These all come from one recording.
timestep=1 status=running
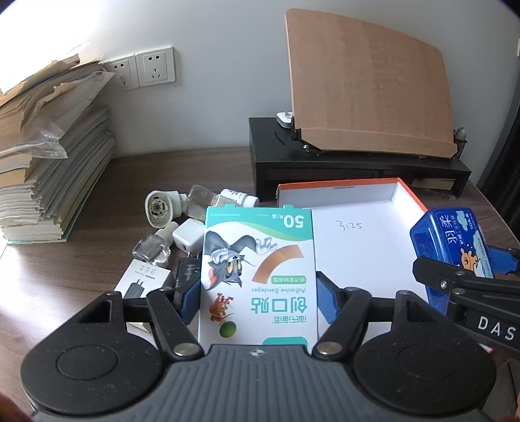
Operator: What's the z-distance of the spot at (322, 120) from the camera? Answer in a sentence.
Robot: The distance from the camera to the spot at (322, 120) is 36.4 cm.
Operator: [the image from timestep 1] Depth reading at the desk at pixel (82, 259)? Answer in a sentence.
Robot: Looking through the camera, the desk at pixel (82, 259) is about 30.3 cm away.
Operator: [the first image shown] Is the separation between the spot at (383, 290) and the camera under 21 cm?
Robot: No
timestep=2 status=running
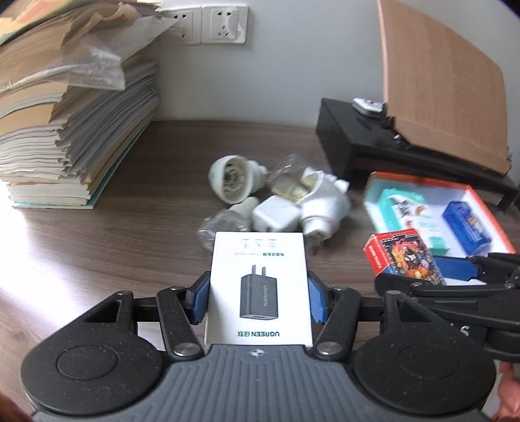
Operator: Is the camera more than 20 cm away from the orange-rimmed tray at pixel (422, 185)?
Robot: Yes
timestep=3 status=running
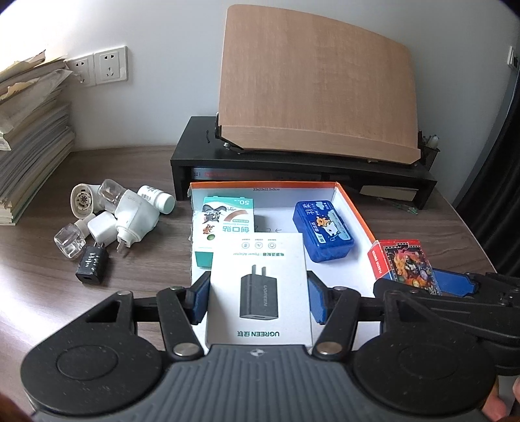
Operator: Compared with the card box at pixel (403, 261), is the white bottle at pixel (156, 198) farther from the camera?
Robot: Yes
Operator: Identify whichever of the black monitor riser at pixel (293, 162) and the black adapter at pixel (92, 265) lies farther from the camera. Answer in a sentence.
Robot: Comparing the black adapter at pixel (92, 265) and the black monitor riser at pixel (293, 162), the more distant object is the black monitor riser.
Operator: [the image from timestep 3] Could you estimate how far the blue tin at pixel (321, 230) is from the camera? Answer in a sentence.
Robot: The distance from the camera to the blue tin at pixel (321, 230) is 30.8 cm.
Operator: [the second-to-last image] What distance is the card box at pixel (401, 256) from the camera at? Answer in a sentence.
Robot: Measured from the camera, the card box at pixel (401, 256) is 16.9 cm away.
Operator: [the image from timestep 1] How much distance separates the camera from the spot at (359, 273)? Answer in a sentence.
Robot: The z-distance from the camera to the spot at (359, 273) is 29.8 cm.
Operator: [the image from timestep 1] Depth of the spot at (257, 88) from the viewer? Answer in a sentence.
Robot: In camera coordinates, the spot at (257, 88) has a depth of 46.5 cm.
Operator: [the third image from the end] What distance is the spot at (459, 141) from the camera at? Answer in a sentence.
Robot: The spot at (459, 141) is at a depth of 47.0 cm.
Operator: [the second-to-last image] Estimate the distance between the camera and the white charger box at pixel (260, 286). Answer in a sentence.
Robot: The camera is separated from the white charger box at pixel (260, 286) by 13.1 cm.
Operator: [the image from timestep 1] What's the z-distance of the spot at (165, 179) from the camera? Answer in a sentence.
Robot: The distance from the camera to the spot at (165, 179) is 44.7 cm.
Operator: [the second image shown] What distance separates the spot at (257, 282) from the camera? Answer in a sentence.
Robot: The spot at (257, 282) appears at a camera distance of 13.3 cm.
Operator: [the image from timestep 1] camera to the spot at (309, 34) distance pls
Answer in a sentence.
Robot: The spot at (309, 34) sits 32.1 cm from the camera.
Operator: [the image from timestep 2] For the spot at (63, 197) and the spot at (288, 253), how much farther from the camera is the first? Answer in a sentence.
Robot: The offset in depth of the spot at (63, 197) relative to the spot at (288, 253) is 10.9 cm.
